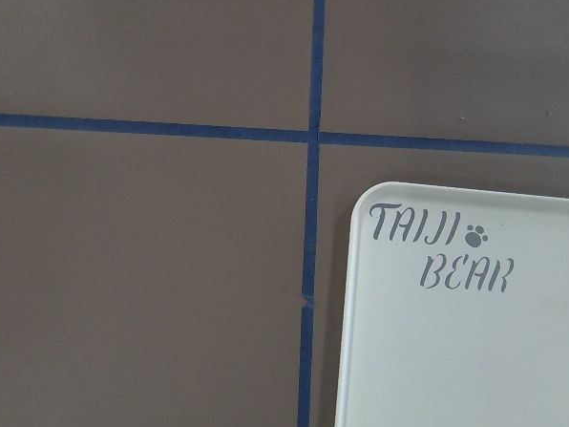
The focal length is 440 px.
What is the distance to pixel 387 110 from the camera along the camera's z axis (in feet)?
1.229

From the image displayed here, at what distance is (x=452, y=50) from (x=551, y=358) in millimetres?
279

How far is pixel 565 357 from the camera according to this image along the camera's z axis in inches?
14.87

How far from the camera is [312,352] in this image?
366mm

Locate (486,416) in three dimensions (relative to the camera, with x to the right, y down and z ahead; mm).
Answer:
(170, 172, 371)

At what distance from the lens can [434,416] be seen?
1.207 feet

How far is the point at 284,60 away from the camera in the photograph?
370 mm

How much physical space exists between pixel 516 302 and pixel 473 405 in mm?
95

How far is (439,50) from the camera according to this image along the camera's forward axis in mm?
379

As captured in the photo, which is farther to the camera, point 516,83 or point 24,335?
point 516,83

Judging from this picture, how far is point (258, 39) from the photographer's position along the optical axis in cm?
36.9

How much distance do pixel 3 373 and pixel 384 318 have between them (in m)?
0.306

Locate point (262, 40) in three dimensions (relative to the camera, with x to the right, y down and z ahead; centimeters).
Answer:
(-1.9, -14.4, 36.9)

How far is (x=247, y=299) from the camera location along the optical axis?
0.364 m

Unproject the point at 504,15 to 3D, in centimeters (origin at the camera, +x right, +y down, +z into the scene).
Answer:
(19.2, -17.3, 38.3)

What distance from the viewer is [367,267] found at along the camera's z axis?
36.8 centimetres

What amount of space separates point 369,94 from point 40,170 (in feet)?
0.901

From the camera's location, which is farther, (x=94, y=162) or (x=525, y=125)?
(x=525, y=125)

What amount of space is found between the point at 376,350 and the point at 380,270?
0.065 m

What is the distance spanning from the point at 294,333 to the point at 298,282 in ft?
0.139
